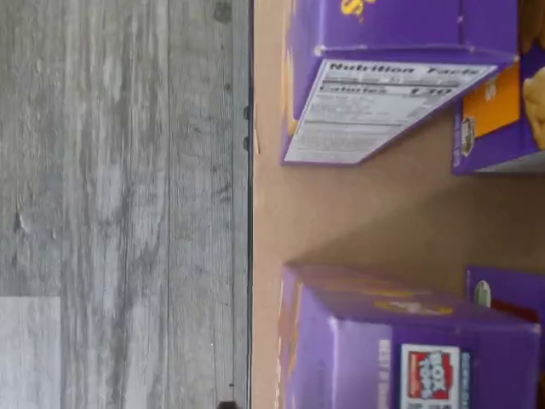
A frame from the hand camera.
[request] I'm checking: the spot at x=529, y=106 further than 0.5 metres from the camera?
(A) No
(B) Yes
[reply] A
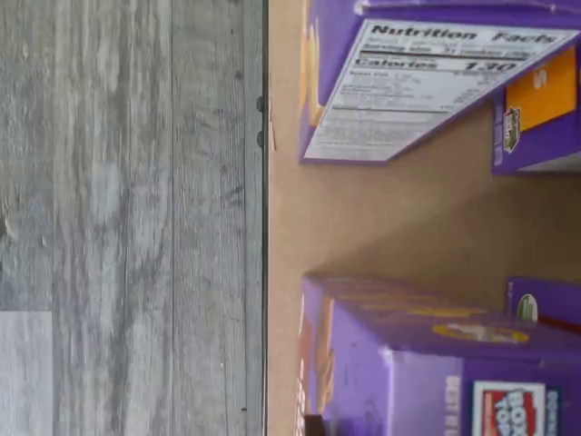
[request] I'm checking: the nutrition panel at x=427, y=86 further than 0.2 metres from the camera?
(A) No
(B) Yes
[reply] A
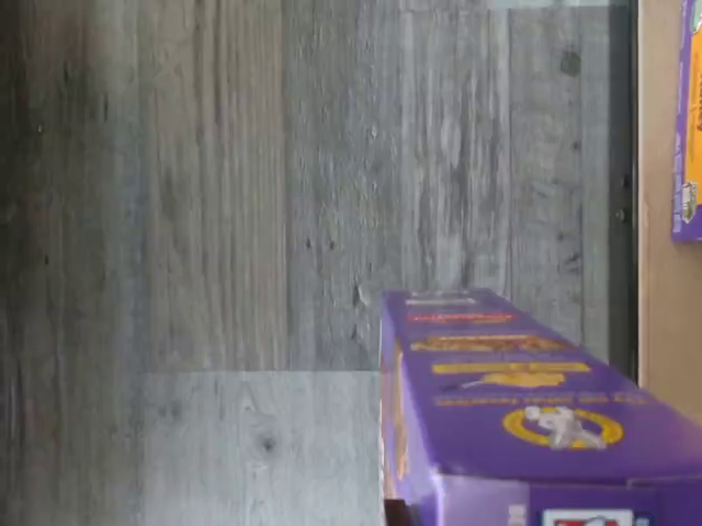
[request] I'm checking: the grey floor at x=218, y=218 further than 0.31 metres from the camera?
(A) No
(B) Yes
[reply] B
